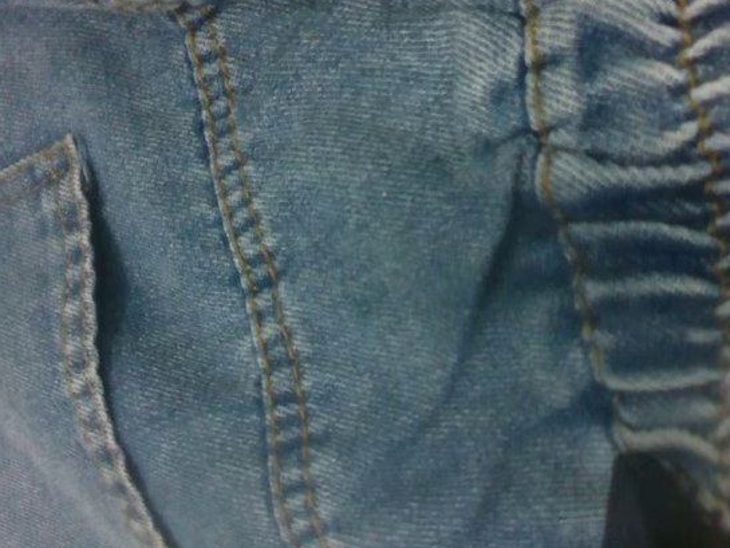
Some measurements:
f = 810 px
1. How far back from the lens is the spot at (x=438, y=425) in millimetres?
142
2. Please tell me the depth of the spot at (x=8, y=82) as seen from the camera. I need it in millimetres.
187
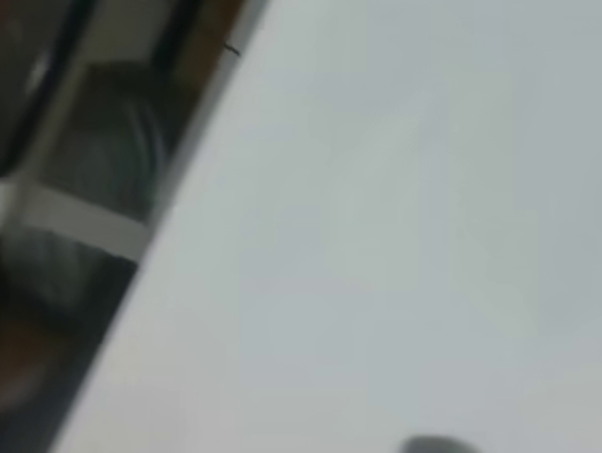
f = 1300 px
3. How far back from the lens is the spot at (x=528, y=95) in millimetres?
432
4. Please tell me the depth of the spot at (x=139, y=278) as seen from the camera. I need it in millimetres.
670
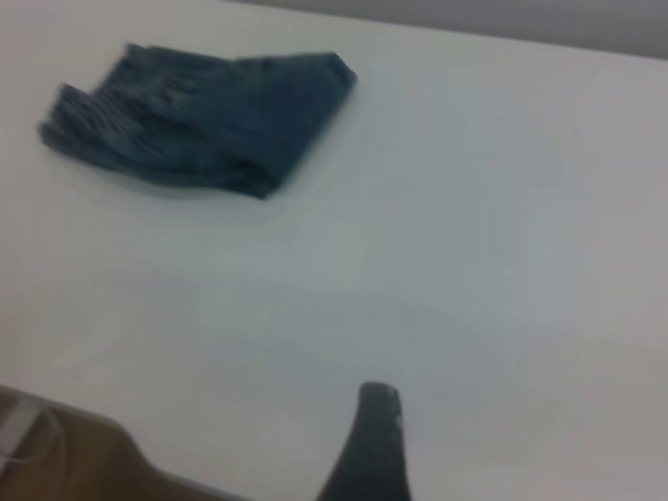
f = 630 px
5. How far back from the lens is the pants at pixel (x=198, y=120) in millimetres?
615
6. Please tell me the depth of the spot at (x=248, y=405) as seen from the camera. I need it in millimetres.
483
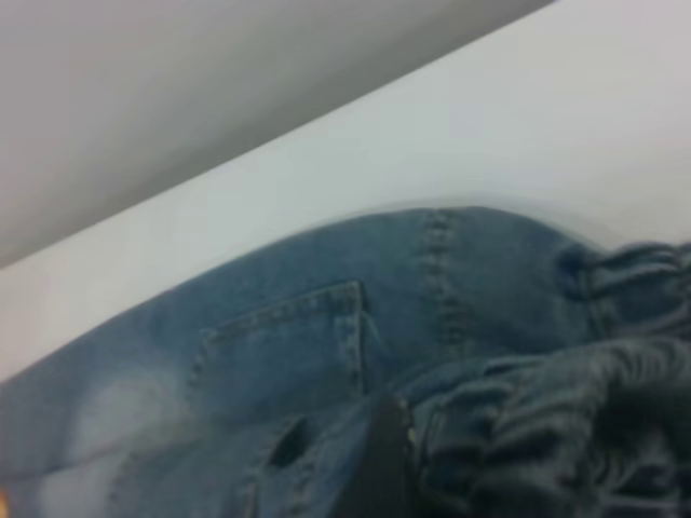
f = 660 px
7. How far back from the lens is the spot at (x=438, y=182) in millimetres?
249
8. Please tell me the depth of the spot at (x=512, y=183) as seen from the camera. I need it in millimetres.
227
